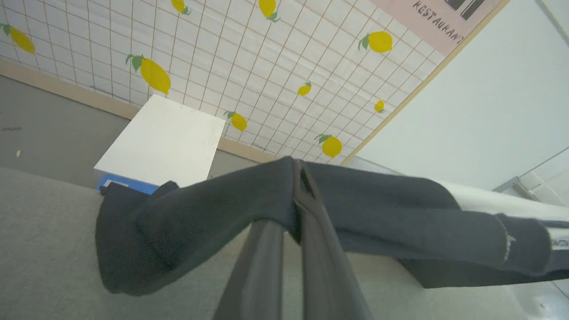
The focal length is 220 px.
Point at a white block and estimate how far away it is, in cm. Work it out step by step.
Position in the image: (161, 151)
Endpoints: (120, 134), (210, 164)
Apparent span = √((210 - 120)² + (164 - 134)²) = 95 px
Real span ≈ 22.4 cm
Depth = focal length · real span / apparent span = 220 · 22.4 / 95 = 51.9 cm
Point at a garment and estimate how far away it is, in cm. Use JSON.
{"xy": [153, 239], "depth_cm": 20.3}
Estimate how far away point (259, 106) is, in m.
0.681
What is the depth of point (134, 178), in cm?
46.4
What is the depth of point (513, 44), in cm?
70.5
